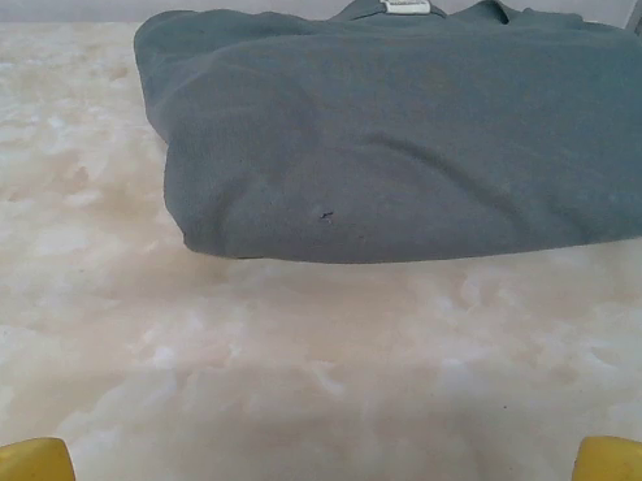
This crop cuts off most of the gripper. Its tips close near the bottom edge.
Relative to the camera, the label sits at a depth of 29.0 cm.
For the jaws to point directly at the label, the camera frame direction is up.
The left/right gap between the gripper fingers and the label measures 4.7 cm right.
